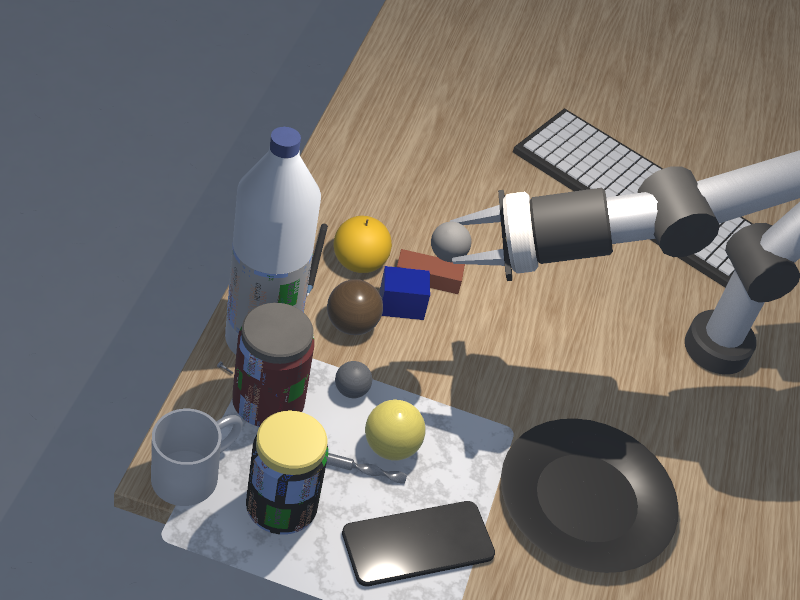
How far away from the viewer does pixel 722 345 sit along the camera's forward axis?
1.557 metres

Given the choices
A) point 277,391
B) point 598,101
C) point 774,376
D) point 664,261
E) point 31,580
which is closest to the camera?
point 277,391

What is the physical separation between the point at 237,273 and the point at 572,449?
43.0cm

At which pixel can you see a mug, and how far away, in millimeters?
(189, 445), 1362 millimeters

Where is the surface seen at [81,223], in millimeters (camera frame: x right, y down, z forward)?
(-680, -163, 2705)

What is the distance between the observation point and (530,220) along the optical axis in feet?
4.217

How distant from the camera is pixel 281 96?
3.091 meters

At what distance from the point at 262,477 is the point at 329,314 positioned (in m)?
0.293

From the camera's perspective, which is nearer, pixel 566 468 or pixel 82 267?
pixel 566 468

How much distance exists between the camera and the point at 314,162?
171.8 cm

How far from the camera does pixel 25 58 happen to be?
3037mm

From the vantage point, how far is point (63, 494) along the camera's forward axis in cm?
225.8

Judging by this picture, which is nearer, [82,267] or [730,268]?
[730,268]

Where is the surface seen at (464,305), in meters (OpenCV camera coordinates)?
(0.081, 0.007, 1.584)

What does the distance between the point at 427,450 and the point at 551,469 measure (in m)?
0.142

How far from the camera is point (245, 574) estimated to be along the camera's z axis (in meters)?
2.208

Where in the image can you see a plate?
(589, 495)

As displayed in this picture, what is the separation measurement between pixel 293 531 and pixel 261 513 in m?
0.042

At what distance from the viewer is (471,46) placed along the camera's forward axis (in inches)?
76.84
